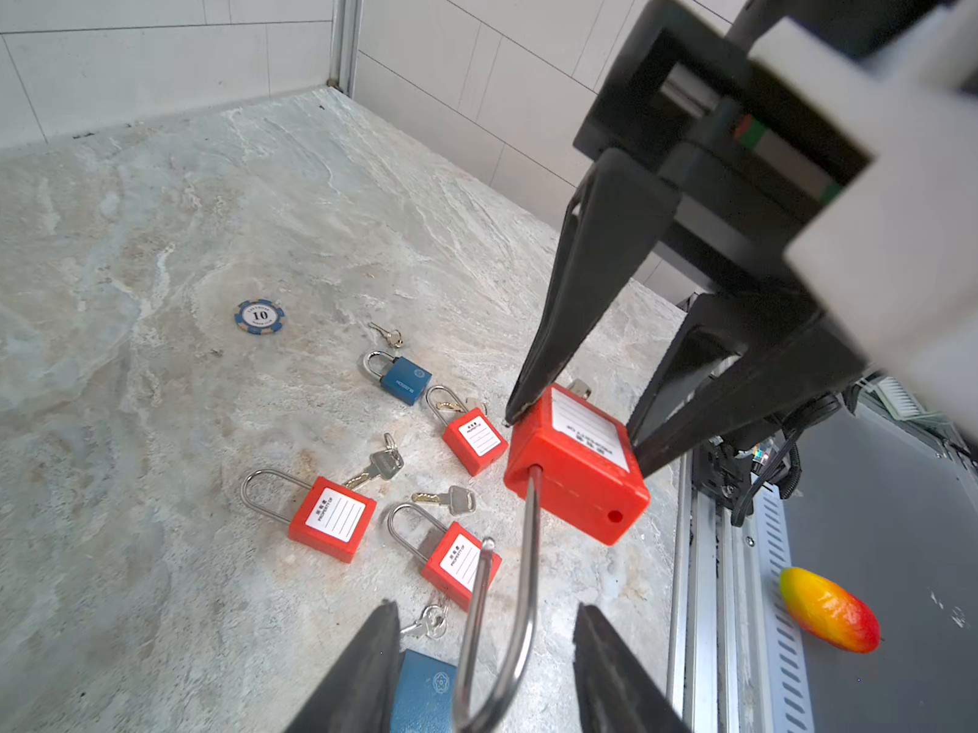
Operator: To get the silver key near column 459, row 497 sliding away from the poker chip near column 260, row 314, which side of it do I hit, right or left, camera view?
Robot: Left
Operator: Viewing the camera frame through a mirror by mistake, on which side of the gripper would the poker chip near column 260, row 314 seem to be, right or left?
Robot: Right
